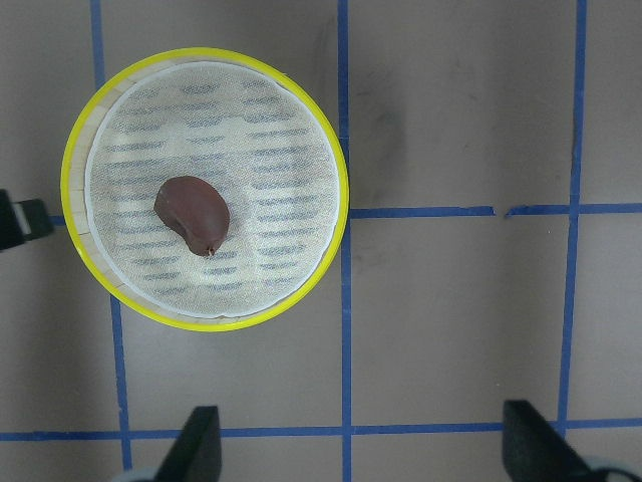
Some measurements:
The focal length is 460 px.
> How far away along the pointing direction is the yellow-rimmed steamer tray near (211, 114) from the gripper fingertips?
Approximately 24.1 cm.
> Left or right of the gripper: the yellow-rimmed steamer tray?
The answer is left.
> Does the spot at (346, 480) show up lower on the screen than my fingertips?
Yes.
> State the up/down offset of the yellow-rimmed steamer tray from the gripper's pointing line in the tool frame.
Moving 14.2 cm up aligns it.
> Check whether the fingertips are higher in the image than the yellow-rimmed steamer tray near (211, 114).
No.
